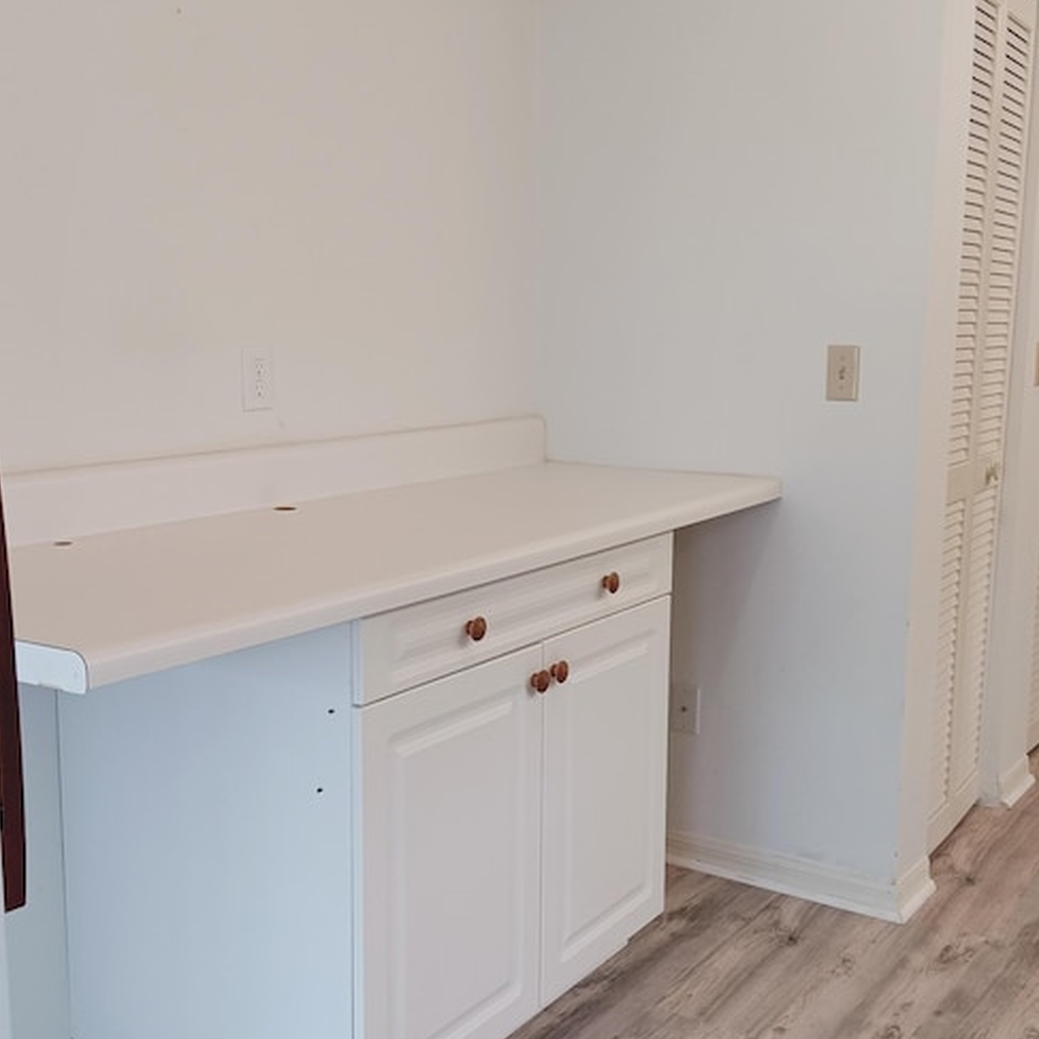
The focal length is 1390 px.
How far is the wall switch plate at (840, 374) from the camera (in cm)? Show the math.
Opposite edges: (843, 345), (842, 402)
Actual span ≈ 11.2 cm
Span in the image = √((843 - 842)² + (402 - 345)²) = 57 px
Distance = focal length × actual span / span in the image = 1390 × 11.2 / 57 = 273.1 cm
